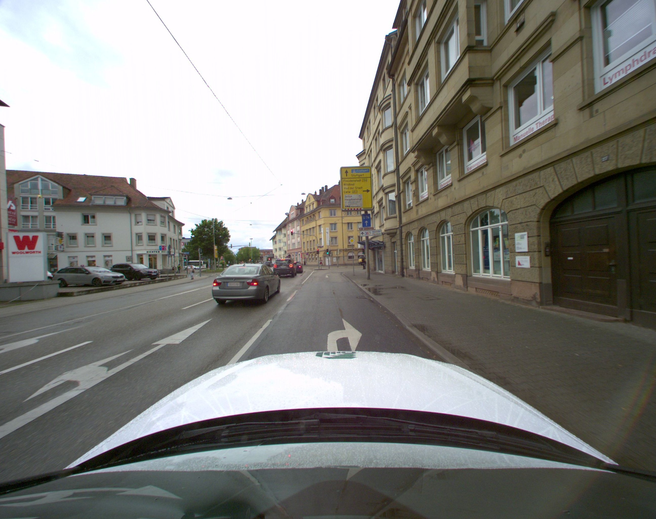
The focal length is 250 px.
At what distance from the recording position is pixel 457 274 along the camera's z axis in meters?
9.89

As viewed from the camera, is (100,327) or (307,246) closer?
(100,327)

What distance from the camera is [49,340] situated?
5070 mm

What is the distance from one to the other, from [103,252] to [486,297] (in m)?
52.7

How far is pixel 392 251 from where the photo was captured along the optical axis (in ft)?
64.3

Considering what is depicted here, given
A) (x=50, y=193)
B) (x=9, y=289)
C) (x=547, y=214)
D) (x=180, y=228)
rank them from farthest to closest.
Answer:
(x=180, y=228) > (x=50, y=193) > (x=9, y=289) > (x=547, y=214)

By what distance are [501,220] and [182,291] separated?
15623 millimetres

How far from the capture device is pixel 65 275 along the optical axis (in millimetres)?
17655

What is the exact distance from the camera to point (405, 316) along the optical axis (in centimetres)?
630

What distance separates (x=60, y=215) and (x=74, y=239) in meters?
4.63

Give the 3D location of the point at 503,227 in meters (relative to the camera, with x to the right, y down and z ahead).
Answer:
(5.41, -0.97, 7.80)

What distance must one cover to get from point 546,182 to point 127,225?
173 feet

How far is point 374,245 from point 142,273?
70.4 ft

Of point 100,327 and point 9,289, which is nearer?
point 100,327

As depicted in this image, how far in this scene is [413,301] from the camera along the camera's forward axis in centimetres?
834

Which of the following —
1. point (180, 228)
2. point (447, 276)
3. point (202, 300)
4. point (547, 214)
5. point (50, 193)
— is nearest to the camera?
point (547, 214)

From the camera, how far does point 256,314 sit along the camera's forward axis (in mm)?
7072

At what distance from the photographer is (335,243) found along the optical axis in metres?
57.9

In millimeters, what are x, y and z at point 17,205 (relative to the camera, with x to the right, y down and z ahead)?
(-29775, -4851, 23164)

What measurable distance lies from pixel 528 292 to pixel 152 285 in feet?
79.4

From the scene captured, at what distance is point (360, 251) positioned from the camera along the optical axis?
5770 cm

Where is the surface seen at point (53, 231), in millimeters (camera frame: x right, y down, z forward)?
(-43437, -4123, 38208)

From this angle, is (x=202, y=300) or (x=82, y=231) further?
(x=82, y=231)
